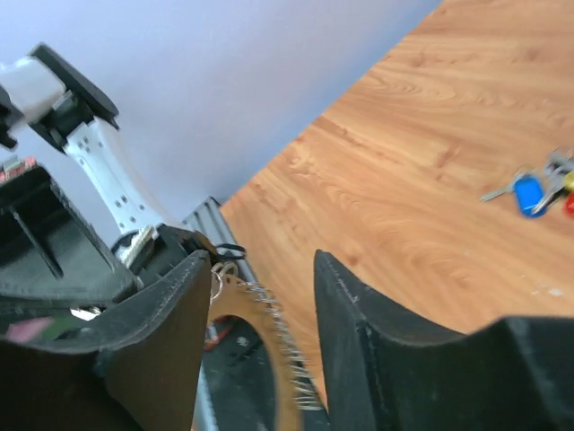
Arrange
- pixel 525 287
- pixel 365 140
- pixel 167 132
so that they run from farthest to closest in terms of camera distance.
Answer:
1. pixel 167 132
2. pixel 365 140
3. pixel 525 287

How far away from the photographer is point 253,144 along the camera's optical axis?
0.769m

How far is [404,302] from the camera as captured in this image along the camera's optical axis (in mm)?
388

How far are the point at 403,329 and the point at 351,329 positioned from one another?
0.53 inches

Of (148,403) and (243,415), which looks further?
(243,415)

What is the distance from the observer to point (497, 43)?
22.06 inches

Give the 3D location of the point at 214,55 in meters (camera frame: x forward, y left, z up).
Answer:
(0.675, 0.129, 0.285)

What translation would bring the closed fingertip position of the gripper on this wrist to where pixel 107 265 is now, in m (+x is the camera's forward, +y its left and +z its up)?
(0.021, 0.066, -0.005)

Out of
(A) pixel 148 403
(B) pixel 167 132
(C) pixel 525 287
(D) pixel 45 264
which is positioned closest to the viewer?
(A) pixel 148 403

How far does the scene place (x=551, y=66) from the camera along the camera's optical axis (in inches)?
18.54

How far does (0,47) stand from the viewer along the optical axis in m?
0.553

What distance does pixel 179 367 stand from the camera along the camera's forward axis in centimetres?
9.5

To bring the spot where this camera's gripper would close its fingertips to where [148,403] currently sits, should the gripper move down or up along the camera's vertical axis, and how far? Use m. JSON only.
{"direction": "down", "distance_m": 0.018}

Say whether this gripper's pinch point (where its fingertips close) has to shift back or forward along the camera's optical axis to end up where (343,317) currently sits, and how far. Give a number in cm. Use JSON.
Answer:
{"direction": "back", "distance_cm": 5.8}

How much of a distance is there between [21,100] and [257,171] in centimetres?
48.6

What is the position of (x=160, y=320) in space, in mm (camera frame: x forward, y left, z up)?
(80, 27, -22)

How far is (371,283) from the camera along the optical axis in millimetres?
424

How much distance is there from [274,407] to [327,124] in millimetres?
484

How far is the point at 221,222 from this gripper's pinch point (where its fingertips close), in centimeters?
56.2

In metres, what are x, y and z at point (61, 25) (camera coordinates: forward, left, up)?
(0.573, 0.353, 0.297)

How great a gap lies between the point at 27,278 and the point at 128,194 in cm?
30.8

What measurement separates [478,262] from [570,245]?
0.071 m

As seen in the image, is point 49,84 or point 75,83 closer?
point 49,84

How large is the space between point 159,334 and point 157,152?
687 mm

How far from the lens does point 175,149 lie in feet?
2.364

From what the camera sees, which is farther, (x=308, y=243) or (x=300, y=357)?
(x=308, y=243)

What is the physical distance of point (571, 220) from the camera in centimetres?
34.4
